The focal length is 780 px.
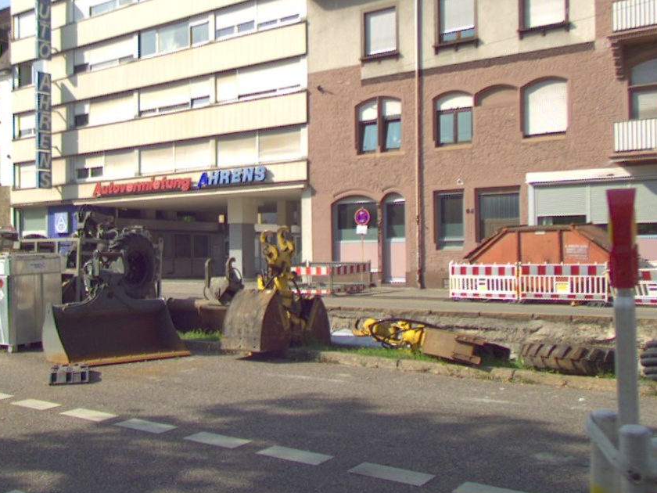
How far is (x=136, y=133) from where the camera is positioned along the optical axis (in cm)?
3679

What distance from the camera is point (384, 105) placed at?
30.6 metres

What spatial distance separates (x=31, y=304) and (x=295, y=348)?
3.66 m

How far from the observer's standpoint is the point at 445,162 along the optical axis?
29.2 meters

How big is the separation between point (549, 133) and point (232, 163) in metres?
13.1

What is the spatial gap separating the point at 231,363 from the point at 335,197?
74.1ft

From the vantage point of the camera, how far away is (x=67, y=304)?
1121cm

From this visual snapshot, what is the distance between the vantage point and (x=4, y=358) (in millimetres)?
9483

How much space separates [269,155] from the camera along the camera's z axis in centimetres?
3320

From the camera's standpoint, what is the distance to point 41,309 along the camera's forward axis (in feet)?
33.7

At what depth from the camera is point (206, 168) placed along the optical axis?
34973 millimetres

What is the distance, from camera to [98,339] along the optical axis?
9831 mm

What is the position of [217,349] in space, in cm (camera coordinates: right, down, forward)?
(-143, 129, 997)

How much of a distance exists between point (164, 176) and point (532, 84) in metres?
16.5

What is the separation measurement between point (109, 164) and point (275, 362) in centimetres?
3122

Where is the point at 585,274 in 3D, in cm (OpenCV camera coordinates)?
(654, 71, 2208)

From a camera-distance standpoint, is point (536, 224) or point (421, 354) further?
point (536, 224)

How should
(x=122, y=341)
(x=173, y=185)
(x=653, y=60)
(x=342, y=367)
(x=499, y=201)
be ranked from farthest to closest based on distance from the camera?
(x=173, y=185) > (x=499, y=201) > (x=653, y=60) > (x=122, y=341) > (x=342, y=367)

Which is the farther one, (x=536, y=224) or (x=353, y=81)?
(x=353, y=81)

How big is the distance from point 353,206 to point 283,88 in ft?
20.2

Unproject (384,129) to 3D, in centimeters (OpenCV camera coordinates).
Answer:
(200, -433, 3069)

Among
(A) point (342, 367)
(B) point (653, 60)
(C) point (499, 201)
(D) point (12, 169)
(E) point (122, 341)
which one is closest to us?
(A) point (342, 367)

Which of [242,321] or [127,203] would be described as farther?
[127,203]
